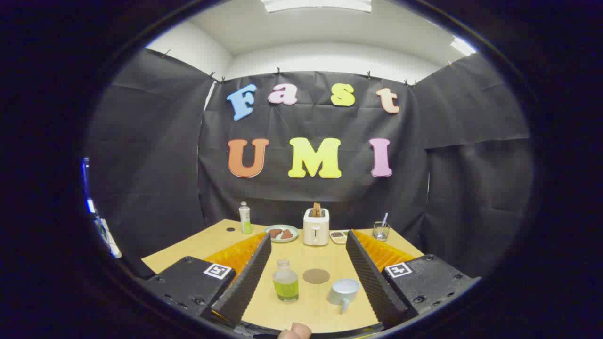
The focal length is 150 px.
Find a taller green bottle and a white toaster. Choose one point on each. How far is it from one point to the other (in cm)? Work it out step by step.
Taller green bottle: pixel (244, 218), depth ~ 74.1 cm
White toaster: pixel (315, 226), depth ~ 66.2 cm
Offset in the image plane ~ 37.7 cm
Depth offset = 74.1 - 66.2 = 7.9 cm
Distance = sqrt(offset in the image plane**2 + depth offset**2) = sqrt(37.7**2 + 7.9**2) = 38.5 cm
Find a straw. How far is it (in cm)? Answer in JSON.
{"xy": [385, 218], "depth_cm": 73.0}
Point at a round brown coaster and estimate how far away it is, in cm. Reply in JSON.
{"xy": [316, 276], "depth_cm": 41.1}
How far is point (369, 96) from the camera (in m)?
0.998
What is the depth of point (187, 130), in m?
0.848
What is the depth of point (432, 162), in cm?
85.3
